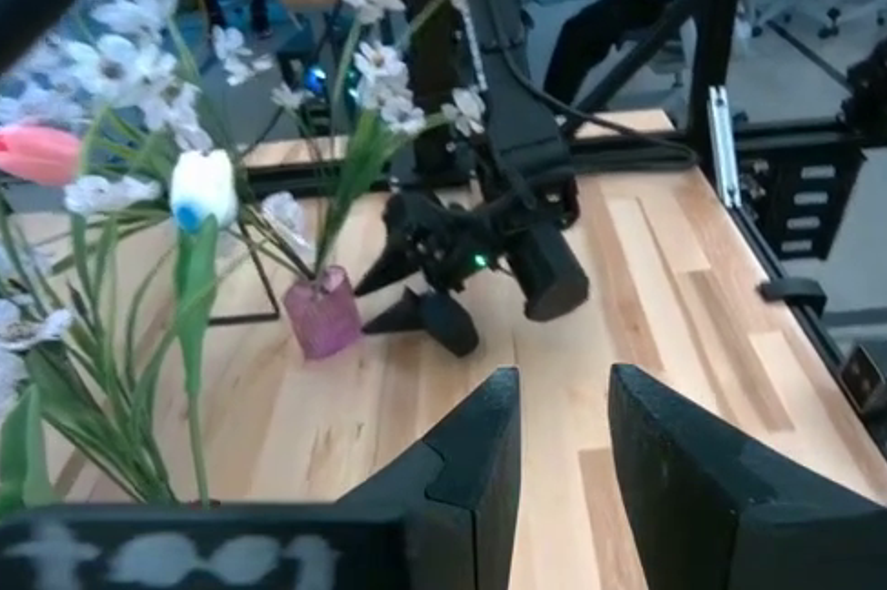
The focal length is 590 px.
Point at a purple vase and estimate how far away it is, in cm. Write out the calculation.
Position in the image: (319, 301)
Endpoints: (291, 326), (354, 301)
Apparent size = √((354 - 291)² + (326 - 301)²) = 68 px
True size ≈ 6.3 cm
Depth = focal length × true size / apparent size = 590 × 6.3 / 68 = 54.7 cm
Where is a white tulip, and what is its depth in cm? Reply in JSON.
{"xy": [203, 195], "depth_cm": 32.5}
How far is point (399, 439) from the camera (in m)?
0.495
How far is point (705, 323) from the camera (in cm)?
58.2
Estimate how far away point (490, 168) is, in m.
0.496
